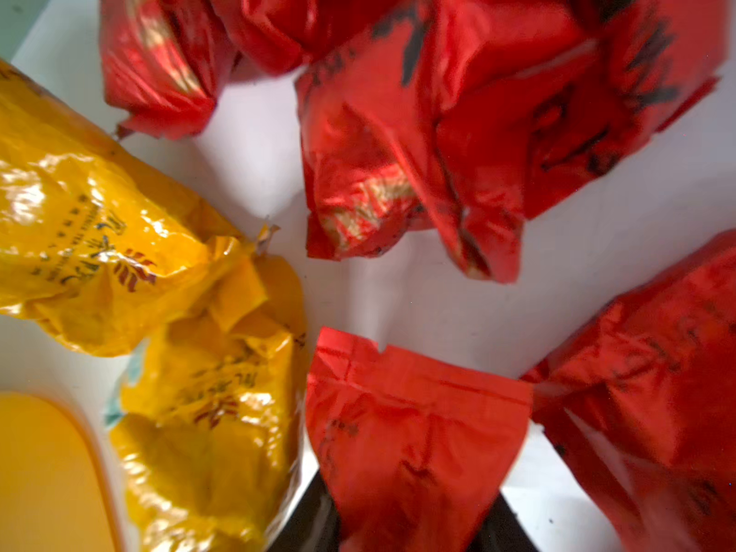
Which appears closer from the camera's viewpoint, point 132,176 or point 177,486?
point 177,486

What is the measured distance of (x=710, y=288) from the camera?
0.227 feet

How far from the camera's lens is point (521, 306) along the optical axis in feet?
0.326

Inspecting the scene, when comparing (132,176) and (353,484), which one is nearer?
(353,484)

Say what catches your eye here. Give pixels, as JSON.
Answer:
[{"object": "red sachet", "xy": [411, 420]}]

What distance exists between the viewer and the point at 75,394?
0.159m

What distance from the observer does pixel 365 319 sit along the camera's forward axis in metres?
0.115

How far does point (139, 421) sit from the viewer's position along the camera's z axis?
0.087 metres

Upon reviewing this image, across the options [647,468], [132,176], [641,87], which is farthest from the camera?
[132,176]

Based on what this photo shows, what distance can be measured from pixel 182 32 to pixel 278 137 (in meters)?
0.037

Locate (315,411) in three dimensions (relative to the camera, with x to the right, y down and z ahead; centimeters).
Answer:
(-1.1, 2.8, 7.1)

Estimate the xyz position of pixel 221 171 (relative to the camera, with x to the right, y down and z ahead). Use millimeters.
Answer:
(-53, -36, 120)

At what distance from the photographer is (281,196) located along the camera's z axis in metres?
0.115

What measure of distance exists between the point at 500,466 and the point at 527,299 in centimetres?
5.6

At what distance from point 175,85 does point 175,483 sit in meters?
0.093

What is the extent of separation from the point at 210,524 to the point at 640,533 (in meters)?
0.108

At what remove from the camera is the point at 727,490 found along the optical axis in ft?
0.189

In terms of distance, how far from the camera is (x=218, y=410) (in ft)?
0.297
